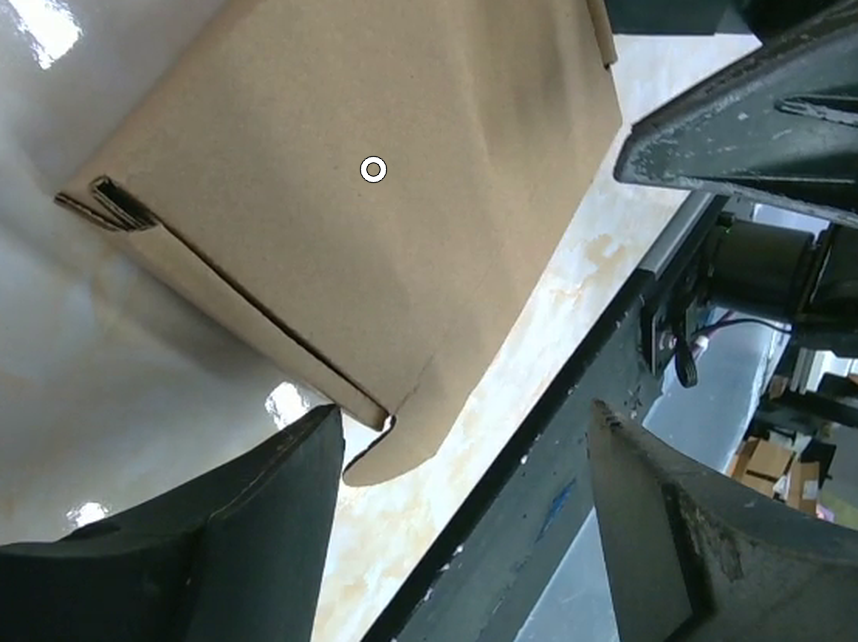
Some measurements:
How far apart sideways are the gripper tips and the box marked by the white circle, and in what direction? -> 1.9 centimetres left.
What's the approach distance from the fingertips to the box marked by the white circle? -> About 2.8 centimetres.
